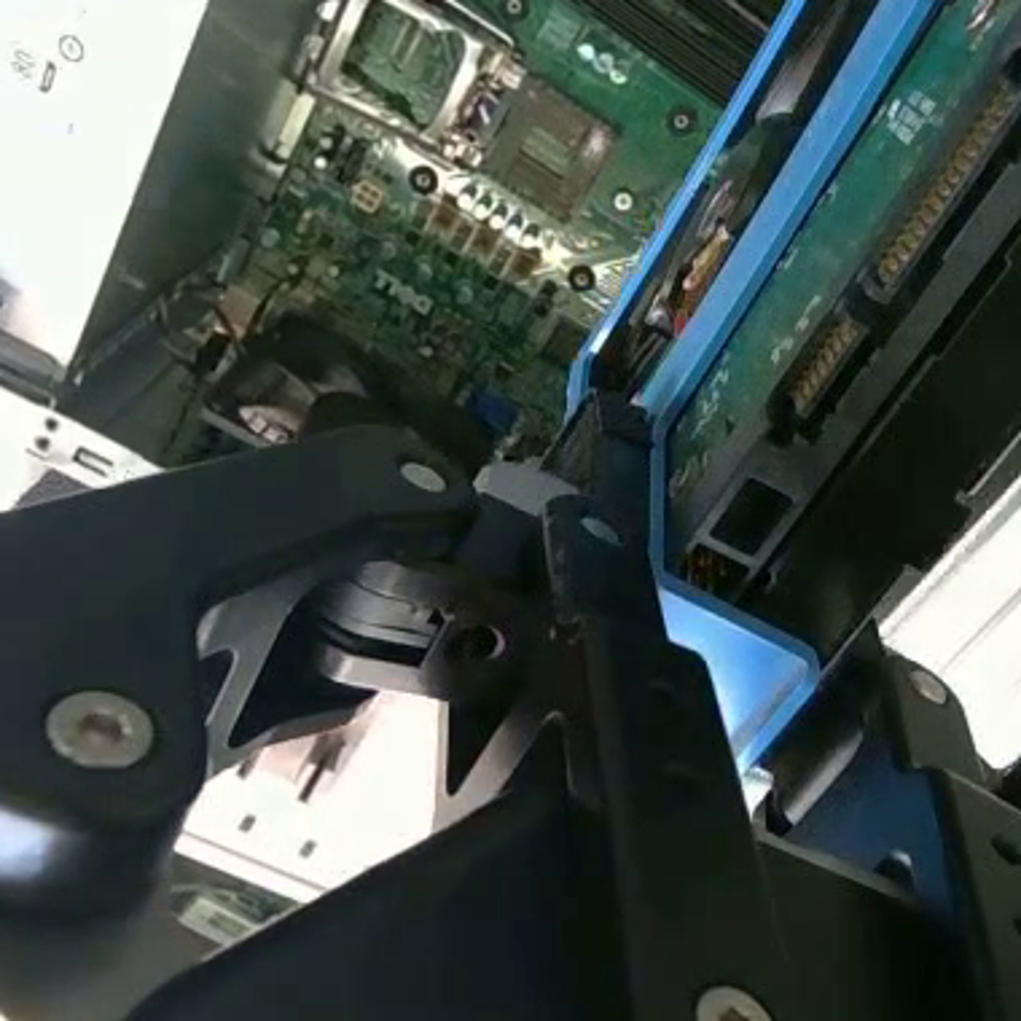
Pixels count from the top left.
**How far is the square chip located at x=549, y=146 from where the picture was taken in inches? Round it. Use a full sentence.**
Seen from the camera, the square chip located at x=549, y=146 lies at a depth of 16 inches.

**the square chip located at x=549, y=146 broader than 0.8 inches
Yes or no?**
yes

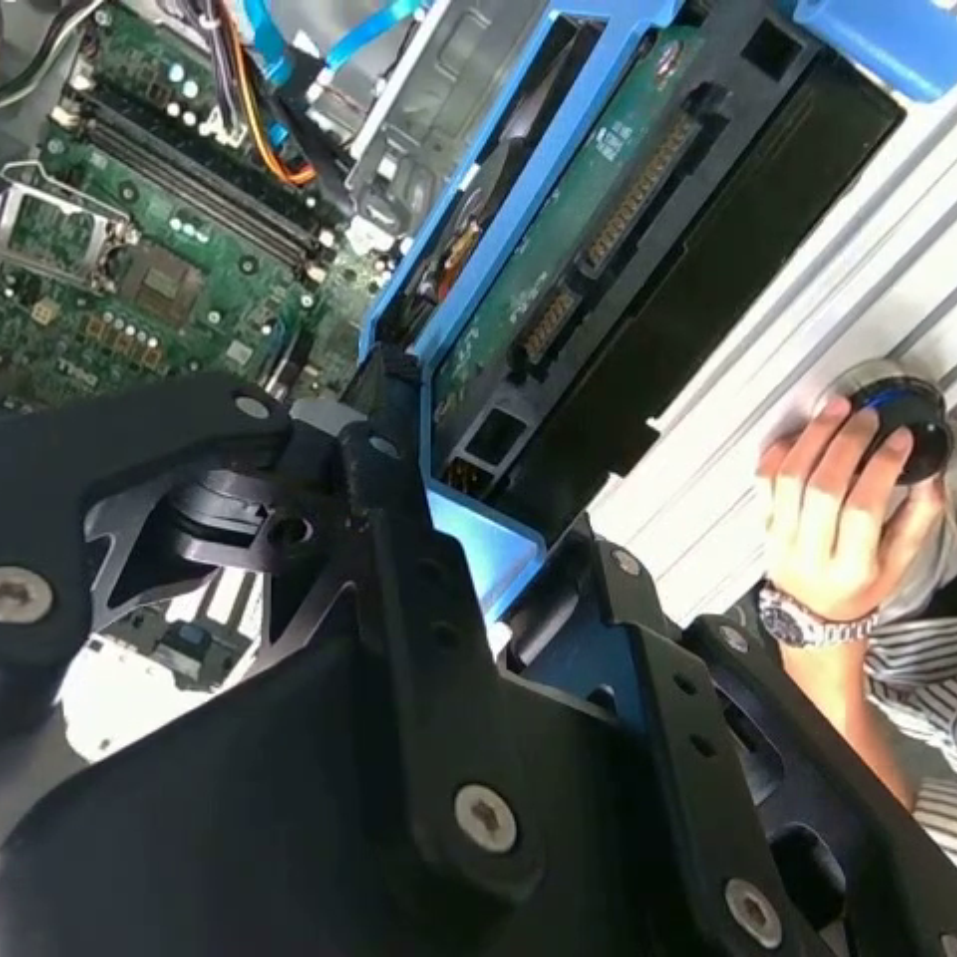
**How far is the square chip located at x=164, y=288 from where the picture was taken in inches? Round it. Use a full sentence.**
Seen from the camera, the square chip located at x=164, y=288 lies at a depth of 18 inches.

